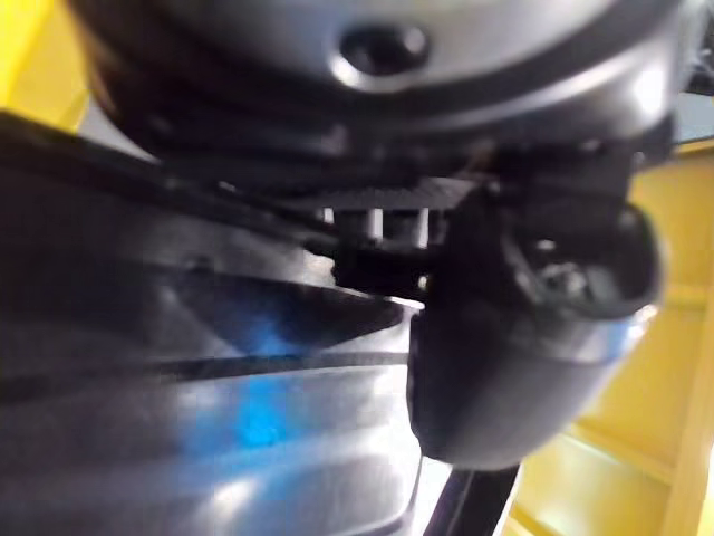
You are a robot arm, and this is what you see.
Give the depth of the point at (x=124, y=216) relative to the camera. [mm]
=> 61 mm
The point at (x=693, y=19) is less than 80 mm from camera, true?
=> yes
Compute the depth of the point at (x=60, y=424) in camera coordinates. [mm]
=> 61 mm
Judging from the image, how far is the point at (x=462, y=438) from the point at (x=650, y=255) (mm)?
=> 44 mm
Say the depth of the point at (x=462, y=438). [mm]
=> 64 mm
Work out how far the point at (x=437, y=321) is from the point at (x=23, y=231). [mm]
=> 70 mm
Along the viewing direction, how far away is the point at (x=437, y=321) (mm)?
=> 61 mm
